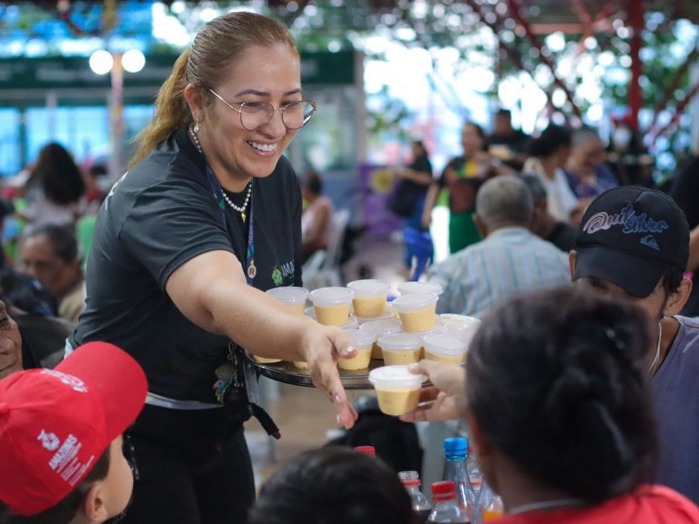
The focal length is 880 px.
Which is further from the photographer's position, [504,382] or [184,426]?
[184,426]

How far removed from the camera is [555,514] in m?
1.26

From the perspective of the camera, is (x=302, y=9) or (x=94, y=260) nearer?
(x=94, y=260)

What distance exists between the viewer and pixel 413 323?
216 cm

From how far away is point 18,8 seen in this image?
72.5 feet

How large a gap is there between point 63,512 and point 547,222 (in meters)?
3.97

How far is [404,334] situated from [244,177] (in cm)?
57

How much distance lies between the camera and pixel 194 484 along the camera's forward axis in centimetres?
232

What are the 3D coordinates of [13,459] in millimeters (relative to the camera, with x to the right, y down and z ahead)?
(-598, 351, 1559)

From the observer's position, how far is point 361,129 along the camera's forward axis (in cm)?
1532

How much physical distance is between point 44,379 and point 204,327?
36 cm

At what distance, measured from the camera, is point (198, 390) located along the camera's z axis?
2.19m

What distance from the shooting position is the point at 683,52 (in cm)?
2002

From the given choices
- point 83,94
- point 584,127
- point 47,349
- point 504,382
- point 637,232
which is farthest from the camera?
point 83,94

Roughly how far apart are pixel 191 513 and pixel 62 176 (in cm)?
514

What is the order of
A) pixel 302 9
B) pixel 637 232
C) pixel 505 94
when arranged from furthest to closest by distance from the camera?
pixel 505 94
pixel 302 9
pixel 637 232

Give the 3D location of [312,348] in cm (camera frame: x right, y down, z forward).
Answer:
(-7, 16, 167)

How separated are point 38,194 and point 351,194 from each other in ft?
28.2

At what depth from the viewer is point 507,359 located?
1.26m

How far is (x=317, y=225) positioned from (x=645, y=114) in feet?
45.7

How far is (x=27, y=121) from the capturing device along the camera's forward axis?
15.3 m

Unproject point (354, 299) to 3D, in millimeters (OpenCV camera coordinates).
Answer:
(14, 97, 2301)

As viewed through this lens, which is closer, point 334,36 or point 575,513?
point 575,513
